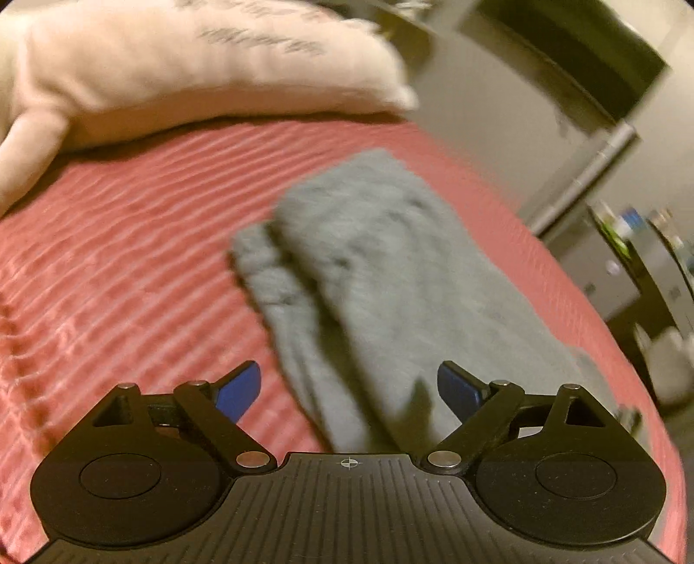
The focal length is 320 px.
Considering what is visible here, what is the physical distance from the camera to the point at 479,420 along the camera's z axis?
0.076 meters

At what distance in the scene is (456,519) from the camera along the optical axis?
4.4cm

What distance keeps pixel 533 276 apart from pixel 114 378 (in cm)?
43.2

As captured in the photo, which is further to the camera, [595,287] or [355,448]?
[595,287]

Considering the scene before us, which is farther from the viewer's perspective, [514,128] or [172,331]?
[514,128]

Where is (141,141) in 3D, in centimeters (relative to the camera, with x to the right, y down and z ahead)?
(-15.7, -10.9, 18.9)

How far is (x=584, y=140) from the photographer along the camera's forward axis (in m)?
1.242

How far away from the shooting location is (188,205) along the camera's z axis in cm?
17.8

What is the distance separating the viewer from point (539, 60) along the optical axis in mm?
1158

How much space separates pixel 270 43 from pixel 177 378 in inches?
10.35

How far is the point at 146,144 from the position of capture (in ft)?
0.622

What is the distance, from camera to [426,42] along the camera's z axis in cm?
139.6

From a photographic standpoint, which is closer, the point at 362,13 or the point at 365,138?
the point at 365,138

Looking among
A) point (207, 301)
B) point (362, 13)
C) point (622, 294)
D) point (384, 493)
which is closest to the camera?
point (384, 493)

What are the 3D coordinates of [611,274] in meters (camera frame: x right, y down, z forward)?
(1.158, -0.057, 1.094)

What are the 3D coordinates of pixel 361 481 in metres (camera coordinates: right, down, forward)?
(0.002, 0.038, 0.056)

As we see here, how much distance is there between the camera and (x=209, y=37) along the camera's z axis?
170mm

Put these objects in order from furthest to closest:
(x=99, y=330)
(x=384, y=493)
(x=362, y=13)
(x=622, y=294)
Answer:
(x=362, y=13) > (x=622, y=294) > (x=99, y=330) > (x=384, y=493)

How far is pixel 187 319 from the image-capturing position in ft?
0.461

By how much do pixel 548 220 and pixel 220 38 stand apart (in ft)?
5.089

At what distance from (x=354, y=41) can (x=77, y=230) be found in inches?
12.96

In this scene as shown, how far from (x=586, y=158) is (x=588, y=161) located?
4.48 inches

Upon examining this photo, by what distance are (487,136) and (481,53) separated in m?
0.488
